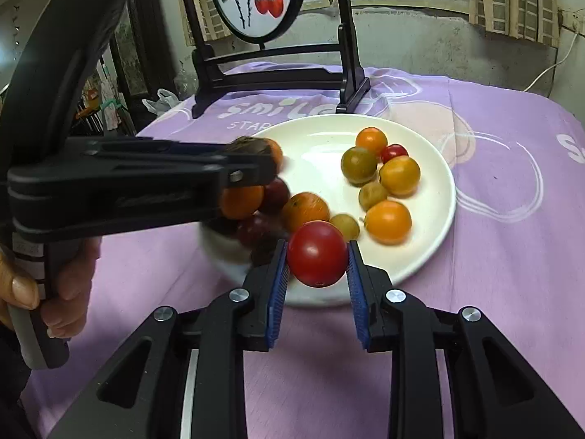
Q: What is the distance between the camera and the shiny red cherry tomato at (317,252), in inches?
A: 4.1
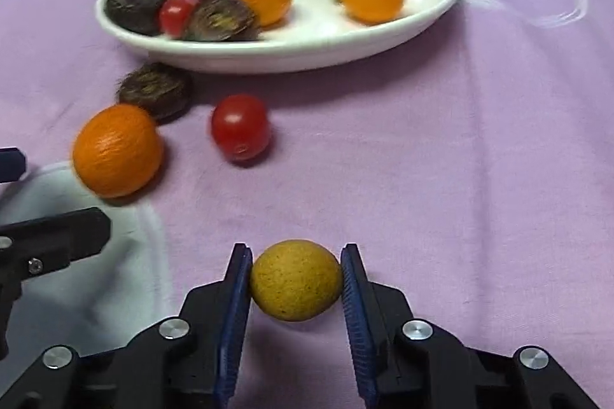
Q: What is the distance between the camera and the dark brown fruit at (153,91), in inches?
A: 7.5
